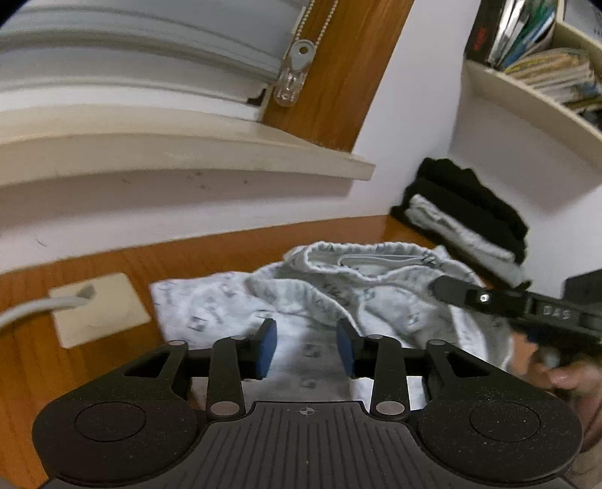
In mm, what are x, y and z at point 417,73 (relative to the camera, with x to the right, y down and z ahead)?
(200, -336, 403)

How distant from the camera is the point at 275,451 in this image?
46mm

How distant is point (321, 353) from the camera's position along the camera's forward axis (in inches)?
6.15

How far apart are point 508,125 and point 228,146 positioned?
0.871m

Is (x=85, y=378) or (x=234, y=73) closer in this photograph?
(x=85, y=378)

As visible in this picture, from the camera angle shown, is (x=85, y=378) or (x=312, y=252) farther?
(x=312, y=252)

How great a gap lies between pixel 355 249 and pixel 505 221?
0.515m

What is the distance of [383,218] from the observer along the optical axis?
587 mm

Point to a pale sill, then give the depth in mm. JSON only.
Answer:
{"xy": [188, 151], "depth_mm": 172}

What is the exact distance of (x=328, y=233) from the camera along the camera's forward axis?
0.404 m

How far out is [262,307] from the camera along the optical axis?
16.9cm

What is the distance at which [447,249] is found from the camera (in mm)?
567

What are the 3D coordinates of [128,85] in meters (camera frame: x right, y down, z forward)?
(-0.178, -0.172, 0.197)

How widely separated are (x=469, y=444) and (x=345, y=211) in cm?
45.0

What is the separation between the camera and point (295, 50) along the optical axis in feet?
0.878

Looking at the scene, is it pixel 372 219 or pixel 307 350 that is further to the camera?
pixel 372 219

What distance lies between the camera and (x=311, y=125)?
1.025 feet

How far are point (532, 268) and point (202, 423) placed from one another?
0.984m
